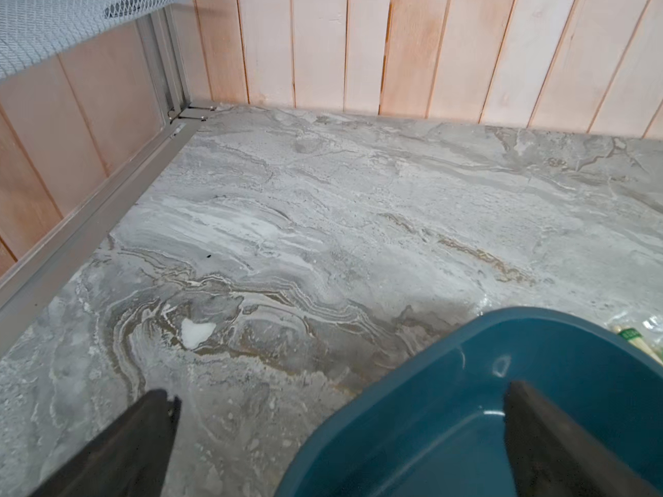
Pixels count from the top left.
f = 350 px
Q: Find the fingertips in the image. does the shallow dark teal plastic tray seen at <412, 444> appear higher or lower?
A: Lower
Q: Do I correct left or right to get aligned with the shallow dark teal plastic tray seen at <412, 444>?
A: Right
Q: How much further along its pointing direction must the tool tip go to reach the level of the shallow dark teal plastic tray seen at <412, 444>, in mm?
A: About 33 millimetres
